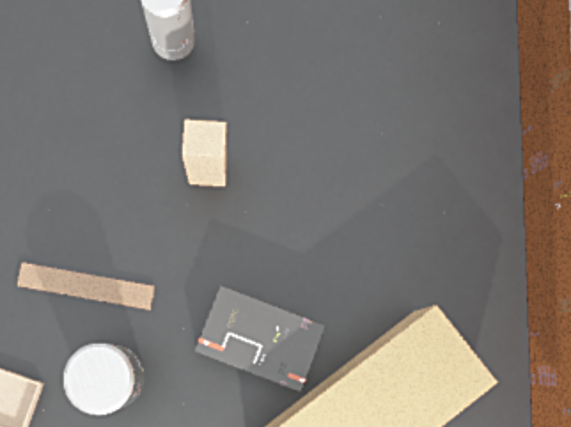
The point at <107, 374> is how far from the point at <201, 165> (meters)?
about 0.247 m
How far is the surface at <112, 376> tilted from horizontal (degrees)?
about 0°
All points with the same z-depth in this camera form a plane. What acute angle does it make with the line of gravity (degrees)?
about 79°
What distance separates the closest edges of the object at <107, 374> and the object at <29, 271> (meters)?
about 0.049 m
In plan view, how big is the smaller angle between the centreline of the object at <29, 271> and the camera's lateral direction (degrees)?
about 10°
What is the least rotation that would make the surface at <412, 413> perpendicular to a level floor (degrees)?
about 90°
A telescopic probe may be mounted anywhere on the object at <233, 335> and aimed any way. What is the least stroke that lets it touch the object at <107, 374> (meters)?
about 0.065 m
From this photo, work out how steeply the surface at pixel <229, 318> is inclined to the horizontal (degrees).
about 0°
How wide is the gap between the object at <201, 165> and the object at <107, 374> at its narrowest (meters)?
about 0.212 m
